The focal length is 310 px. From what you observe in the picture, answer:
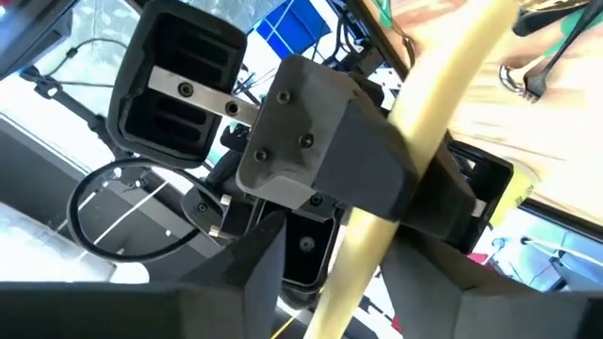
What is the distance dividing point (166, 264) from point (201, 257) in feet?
1.34

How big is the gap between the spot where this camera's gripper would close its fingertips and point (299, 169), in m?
0.03

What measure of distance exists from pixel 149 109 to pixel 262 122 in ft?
0.17

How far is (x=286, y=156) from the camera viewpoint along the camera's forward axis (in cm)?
12.3

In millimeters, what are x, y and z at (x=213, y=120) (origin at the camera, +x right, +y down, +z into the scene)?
(-40, -23, 135)

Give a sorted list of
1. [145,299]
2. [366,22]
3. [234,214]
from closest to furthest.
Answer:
[145,299]
[234,214]
[366,22]

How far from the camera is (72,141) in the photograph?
10.560ft

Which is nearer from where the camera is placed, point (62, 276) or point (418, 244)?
point (418, 244)

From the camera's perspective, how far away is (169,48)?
0.13 meters

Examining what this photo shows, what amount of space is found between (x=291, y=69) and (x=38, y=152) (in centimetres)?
417.7

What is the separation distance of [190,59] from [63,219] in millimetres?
4226

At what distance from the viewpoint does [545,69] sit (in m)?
0.32

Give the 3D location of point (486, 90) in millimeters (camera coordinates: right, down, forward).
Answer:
(264, -119, 439)

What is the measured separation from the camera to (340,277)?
0.10m

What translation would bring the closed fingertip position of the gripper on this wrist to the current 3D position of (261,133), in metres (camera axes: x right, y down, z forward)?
(-0.027, -0.035, 0.013)

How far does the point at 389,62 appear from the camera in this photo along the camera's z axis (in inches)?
21.66

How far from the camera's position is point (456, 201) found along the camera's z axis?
79 millimetres

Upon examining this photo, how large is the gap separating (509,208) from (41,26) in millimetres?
779

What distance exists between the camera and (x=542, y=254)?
2716mm

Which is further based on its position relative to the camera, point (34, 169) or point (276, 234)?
point (34, 169)

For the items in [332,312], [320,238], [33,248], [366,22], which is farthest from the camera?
[33,248]

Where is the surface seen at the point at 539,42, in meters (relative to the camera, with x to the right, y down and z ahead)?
(0.244, -0.135, 0.312)

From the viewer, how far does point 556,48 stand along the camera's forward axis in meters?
0.30

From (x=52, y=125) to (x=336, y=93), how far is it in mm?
4076

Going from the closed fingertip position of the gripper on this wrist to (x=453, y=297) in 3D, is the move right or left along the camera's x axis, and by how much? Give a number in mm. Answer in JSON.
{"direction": "right", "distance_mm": 19}

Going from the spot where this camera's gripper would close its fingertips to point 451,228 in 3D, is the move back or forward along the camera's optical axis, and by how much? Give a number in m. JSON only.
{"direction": "back", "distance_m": 0.029}

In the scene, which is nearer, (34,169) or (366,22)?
(366,22)
